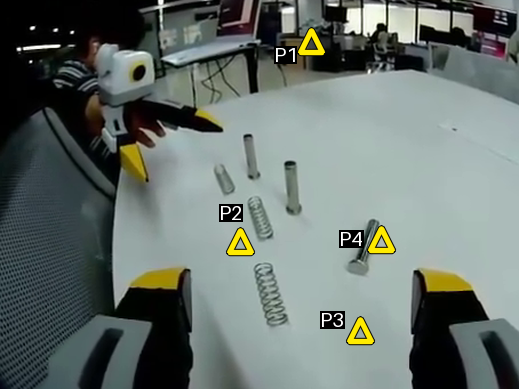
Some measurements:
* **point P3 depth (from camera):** 14.3 centimeters
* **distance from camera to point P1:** 390.6 centimeters
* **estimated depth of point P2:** 23.5 centimeters
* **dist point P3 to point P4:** 9.4 centimeters
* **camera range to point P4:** 20.5 centimeters
